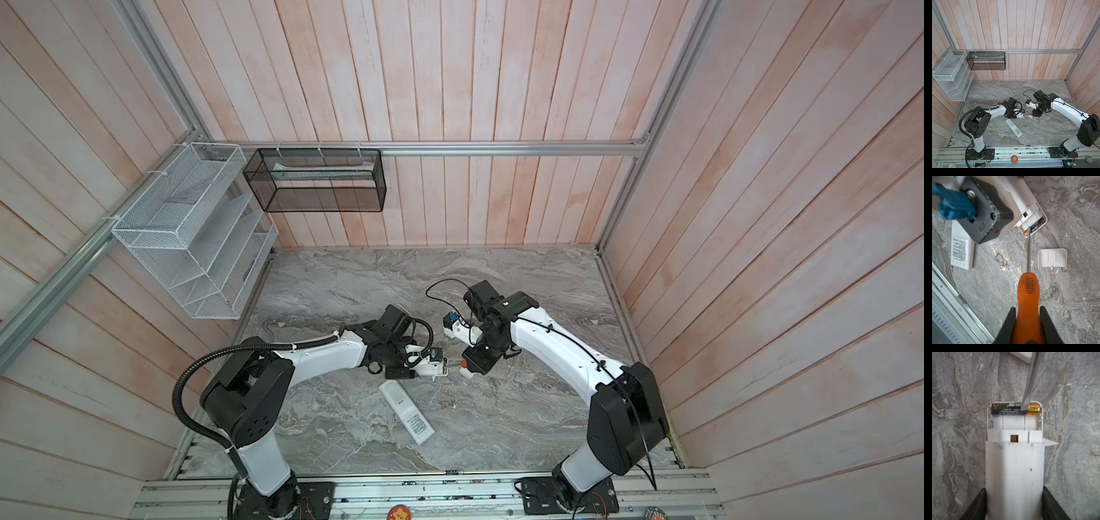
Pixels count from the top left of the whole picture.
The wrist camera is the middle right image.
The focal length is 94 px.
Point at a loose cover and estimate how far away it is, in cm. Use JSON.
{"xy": [1052, 258], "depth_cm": 18.9}
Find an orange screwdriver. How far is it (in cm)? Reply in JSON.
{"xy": [1027, 290], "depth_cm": 8.7}
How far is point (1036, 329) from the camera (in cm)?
6.7
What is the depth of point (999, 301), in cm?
23.4
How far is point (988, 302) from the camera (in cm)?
24.0
